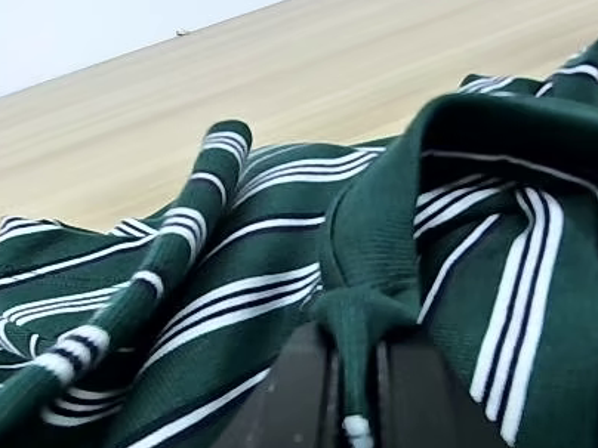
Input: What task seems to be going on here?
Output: The gripper seems to be grasping and moving a piece of cloth.
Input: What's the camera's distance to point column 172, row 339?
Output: The depth is 3.8 in.
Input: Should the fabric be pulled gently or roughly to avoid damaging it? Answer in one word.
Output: Gently
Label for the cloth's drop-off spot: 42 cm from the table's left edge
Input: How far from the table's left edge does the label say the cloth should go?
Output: 42 cm
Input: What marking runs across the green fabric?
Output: white and dark stripes
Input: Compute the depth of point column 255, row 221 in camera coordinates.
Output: Somewhere near 4.9 in.
